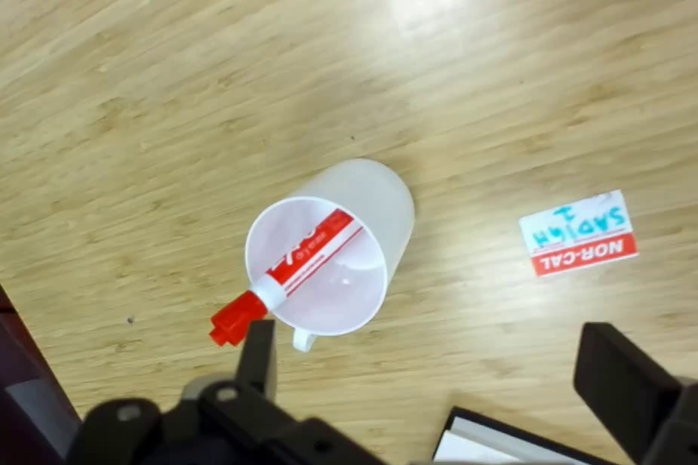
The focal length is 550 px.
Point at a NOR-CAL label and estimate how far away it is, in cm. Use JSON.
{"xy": [579, 235], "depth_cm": 30.3}
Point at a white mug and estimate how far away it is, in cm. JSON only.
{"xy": [337, 300], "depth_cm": 29.0}
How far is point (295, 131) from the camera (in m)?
0.331
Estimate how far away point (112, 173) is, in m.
0.390
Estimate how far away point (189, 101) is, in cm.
34.6
